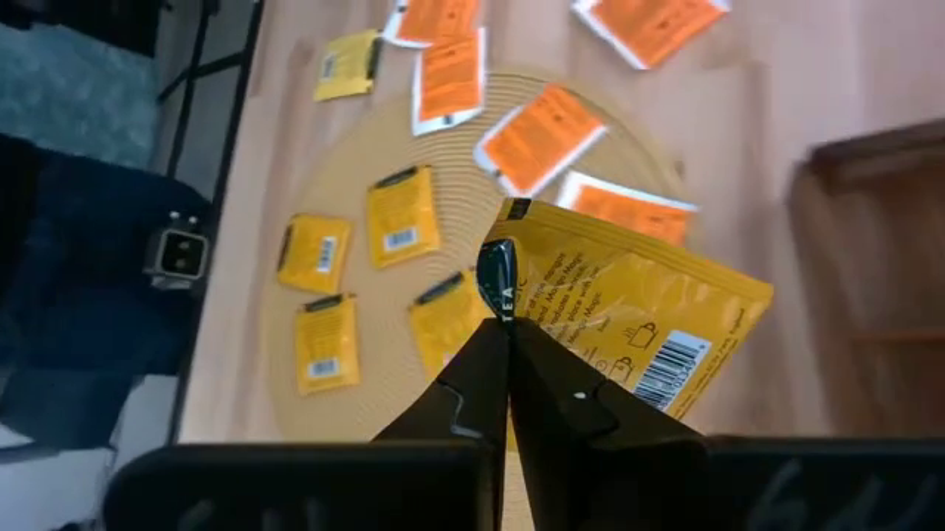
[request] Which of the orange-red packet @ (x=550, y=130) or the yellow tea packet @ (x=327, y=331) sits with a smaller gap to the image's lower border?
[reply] the yellow tea packet
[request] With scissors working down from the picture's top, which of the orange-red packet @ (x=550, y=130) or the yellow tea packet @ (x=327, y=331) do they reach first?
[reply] the orange-red packet
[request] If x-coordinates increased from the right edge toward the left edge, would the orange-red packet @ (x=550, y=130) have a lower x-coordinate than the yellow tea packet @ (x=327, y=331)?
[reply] yes
